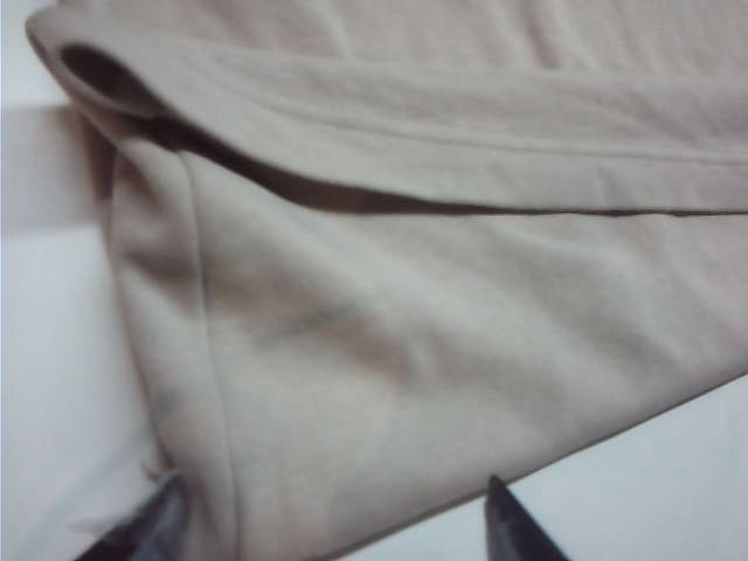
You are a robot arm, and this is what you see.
The Euclidean distance from the gripper fingertips to the cloth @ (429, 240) is 7.9 cm.
